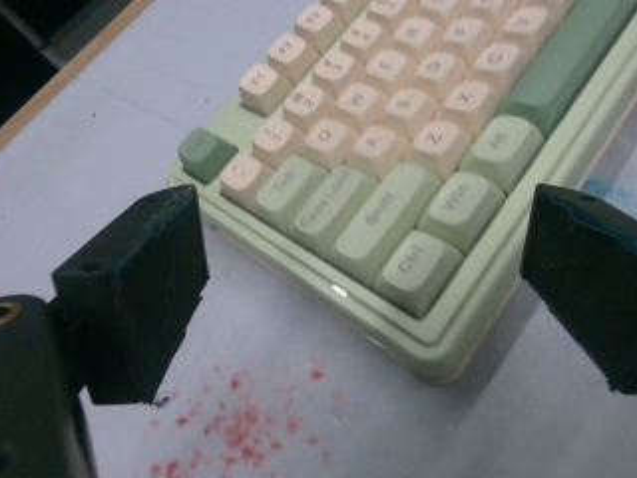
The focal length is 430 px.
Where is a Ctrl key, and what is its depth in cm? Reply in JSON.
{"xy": [417, 273], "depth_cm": 12.0}
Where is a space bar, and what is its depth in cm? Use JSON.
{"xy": [548, 86], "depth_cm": 13.6}
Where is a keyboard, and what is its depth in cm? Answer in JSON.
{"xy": [417, 106], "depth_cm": 15.0}
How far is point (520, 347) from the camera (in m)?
0.13
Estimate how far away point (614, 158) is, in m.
0.15
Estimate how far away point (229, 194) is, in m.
0.16
